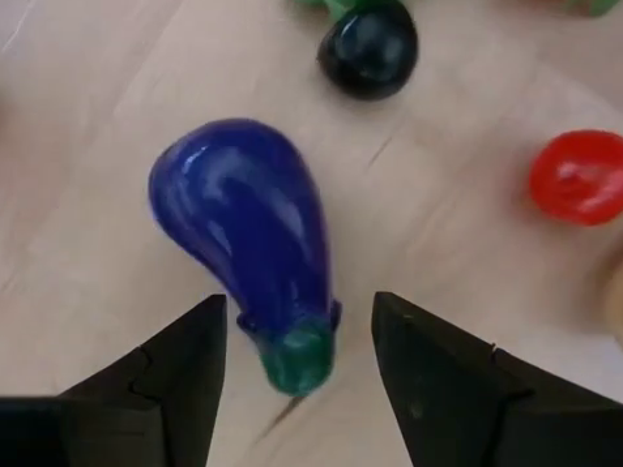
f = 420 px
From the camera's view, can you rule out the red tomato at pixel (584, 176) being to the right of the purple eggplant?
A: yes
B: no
B: no
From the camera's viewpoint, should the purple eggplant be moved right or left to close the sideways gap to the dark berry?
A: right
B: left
A: right
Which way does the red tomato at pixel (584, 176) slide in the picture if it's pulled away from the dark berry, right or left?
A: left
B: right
B: right
